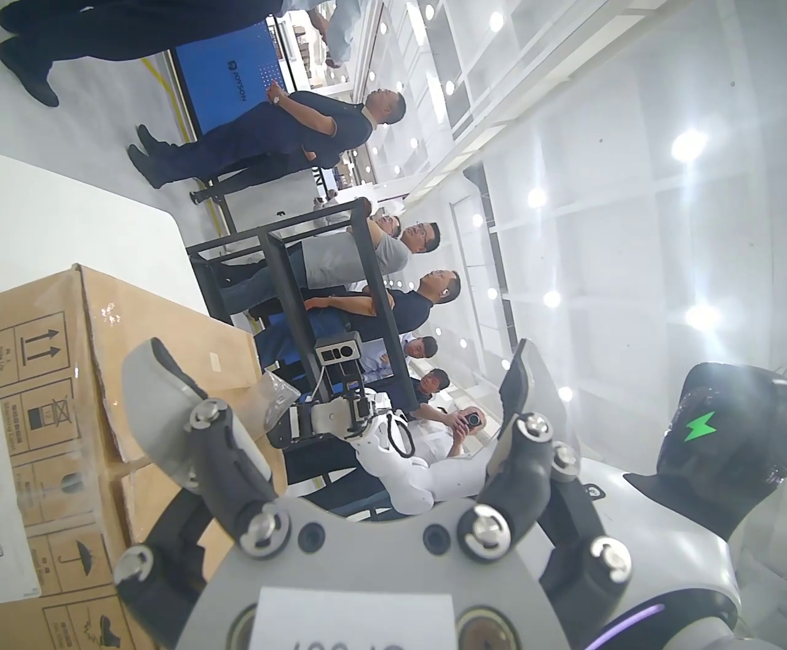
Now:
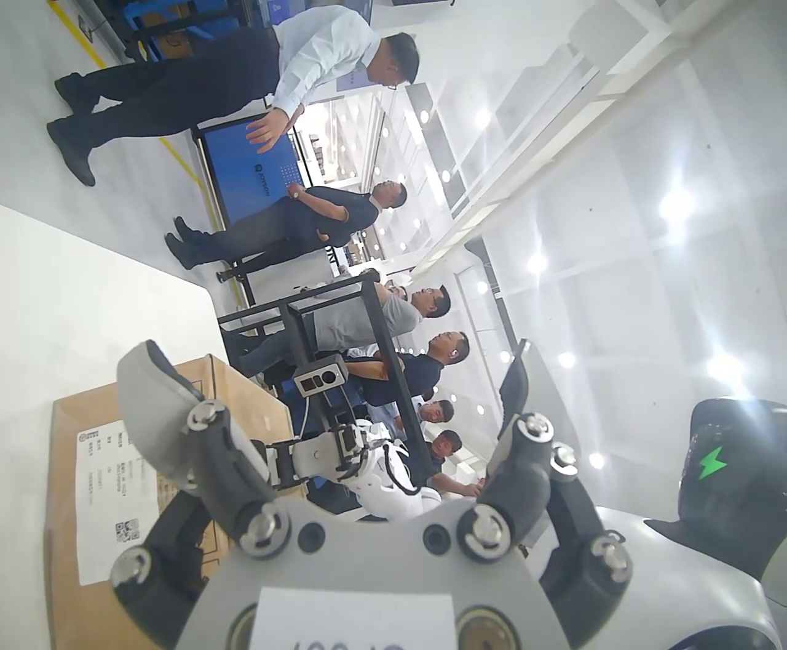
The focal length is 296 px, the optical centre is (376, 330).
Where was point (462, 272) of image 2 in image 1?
[458, 202]
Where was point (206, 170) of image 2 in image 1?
[171, 65]
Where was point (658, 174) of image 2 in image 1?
[677, 108]
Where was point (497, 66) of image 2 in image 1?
out of view
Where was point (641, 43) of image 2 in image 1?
out of view
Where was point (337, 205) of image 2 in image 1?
[324, 115]
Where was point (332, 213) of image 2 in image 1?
[319, 125]
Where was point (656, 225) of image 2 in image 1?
[665, 165]
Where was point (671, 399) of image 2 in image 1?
[646, 343]
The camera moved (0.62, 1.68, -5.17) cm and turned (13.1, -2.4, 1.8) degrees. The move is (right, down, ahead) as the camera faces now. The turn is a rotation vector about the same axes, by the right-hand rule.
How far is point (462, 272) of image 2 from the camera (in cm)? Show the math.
In image 1: (458, 202)
Lens distortion: small
Corrected for the turn = (458, 202) rotated by (-13.1, 2.4, -1.8) degrees = (463, 273)
Disparity in x = 463 - 462 = 1 px, too small to triangulate
Estimated depth ~ 631.3 cm
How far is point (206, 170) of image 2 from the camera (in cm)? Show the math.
In image 1: (171, 65)
Lens distortion: too large to triangulate
Estimated depth ~ 298.4 cm
